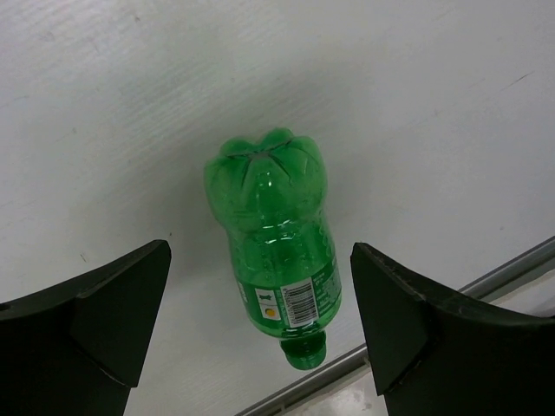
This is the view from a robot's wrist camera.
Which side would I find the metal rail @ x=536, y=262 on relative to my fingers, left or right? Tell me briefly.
Right!
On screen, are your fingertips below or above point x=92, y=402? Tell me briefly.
In the 2D image, the fingertips are above point x=92, y=402.
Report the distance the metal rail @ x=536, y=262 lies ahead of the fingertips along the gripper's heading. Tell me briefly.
7.6 cm forward.
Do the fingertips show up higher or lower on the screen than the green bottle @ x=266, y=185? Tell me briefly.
The fingertips are lower in the 2D image.
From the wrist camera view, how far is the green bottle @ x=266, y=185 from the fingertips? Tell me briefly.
I estimate 2.9 cm.
